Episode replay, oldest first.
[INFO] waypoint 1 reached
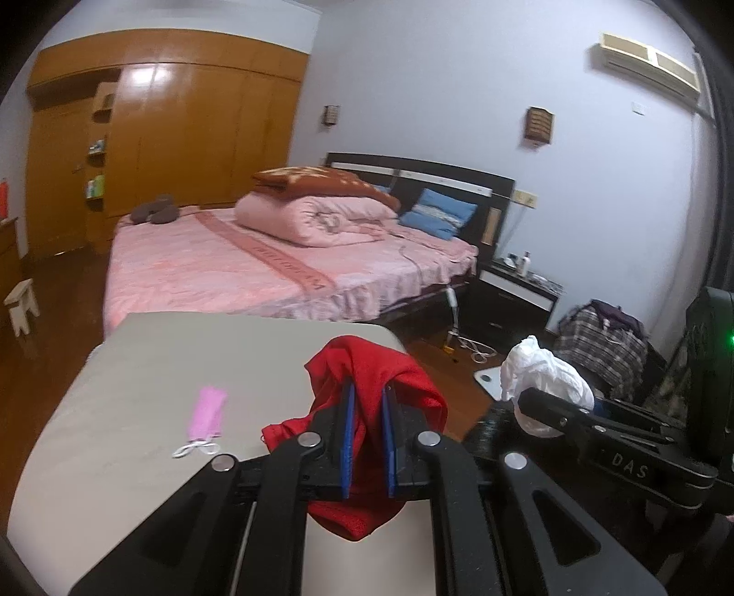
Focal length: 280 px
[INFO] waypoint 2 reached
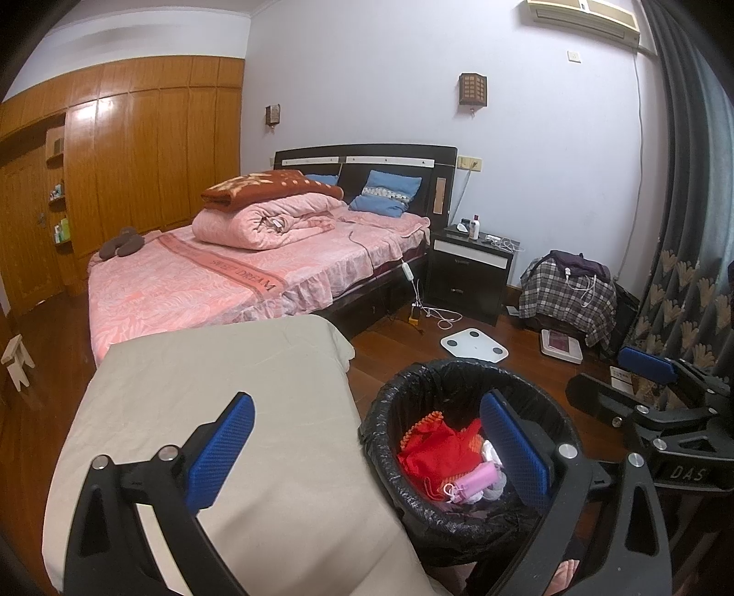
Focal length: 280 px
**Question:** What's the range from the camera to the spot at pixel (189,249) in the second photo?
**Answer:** 51.4 inches

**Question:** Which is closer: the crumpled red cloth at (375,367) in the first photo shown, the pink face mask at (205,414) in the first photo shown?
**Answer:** The crumpled red cloth

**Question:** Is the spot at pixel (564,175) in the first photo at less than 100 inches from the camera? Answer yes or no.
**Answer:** Yes

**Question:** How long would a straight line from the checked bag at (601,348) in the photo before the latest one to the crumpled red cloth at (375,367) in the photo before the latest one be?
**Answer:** 66.8 inches

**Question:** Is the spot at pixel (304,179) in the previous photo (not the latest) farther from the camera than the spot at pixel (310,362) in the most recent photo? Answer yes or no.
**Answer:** Yes

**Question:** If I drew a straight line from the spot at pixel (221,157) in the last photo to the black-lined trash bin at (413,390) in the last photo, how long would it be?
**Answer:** 142.7 inches

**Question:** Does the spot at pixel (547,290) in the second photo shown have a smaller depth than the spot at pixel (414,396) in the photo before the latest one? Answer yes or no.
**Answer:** No

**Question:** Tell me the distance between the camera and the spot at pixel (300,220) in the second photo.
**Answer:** 54.5 inches

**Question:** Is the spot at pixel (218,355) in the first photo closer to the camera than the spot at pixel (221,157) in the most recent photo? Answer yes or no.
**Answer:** Yes

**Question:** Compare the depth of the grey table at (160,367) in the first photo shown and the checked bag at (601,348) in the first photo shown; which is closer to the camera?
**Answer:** The grey table

